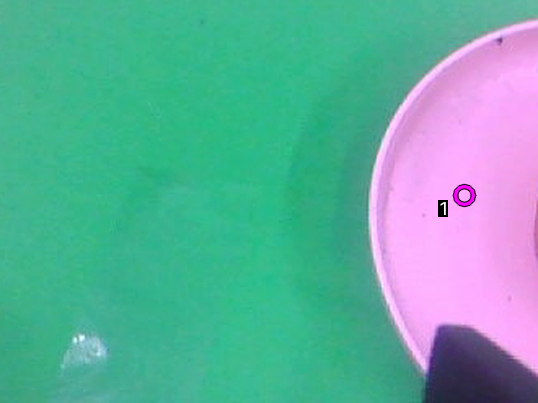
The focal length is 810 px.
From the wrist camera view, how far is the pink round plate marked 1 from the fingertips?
About 27.1 centimeters straight-line.
